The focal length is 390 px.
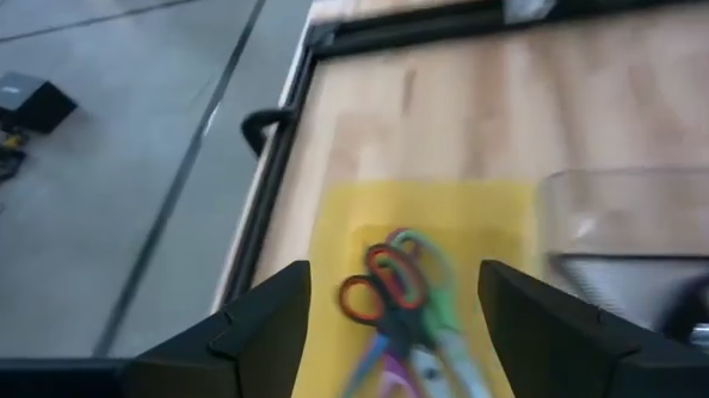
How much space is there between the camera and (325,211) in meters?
0.442

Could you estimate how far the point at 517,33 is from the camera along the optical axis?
514 millimetres

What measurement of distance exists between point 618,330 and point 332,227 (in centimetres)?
36.8

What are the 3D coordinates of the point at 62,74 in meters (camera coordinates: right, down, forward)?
(-2.209, -0.944, 2.959)

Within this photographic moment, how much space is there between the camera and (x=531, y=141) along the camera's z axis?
0.415 metres

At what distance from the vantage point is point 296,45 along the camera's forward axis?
227.2cm

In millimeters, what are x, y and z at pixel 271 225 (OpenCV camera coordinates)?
(-96, 31, 451)

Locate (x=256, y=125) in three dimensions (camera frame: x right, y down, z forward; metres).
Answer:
(-0.131, -0.098, 0.520)

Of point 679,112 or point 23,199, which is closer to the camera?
point 679,112

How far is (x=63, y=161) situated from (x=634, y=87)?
2.800m

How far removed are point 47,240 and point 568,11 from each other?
2425mm

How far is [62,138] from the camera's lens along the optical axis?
2474mm

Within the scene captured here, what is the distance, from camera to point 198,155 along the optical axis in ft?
6.542

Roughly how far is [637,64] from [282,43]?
2.183 metres

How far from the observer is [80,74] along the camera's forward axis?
2875 mm

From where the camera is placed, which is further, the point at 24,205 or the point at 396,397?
the point at 24,205

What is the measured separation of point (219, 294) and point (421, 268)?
0.212m

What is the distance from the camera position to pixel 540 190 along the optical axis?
38.0cm

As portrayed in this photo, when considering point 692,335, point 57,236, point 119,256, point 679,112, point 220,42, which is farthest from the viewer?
point 220,42

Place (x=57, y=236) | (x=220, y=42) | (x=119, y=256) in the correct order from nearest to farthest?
(x=119, y=256) → (x=57, y=236) → (x=220, y=42)

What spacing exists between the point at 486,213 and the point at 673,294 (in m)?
0.161

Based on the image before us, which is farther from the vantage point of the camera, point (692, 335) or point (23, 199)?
point (23, 199)

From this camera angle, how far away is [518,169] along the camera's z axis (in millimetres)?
400
